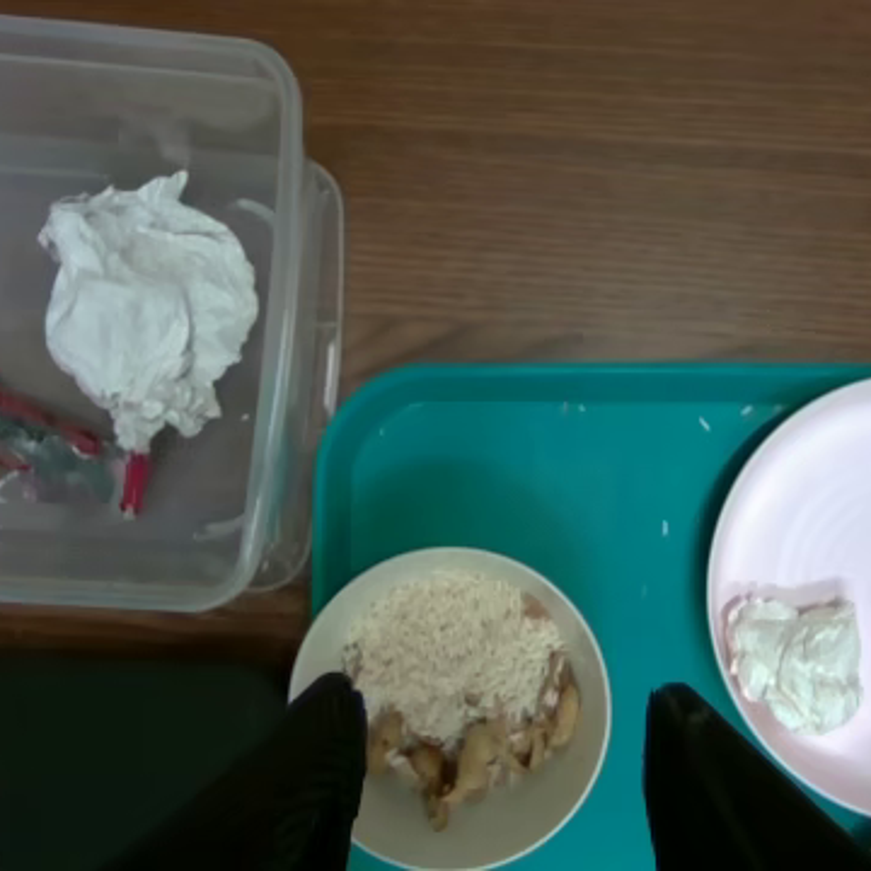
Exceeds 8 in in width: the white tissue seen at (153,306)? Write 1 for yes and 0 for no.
0
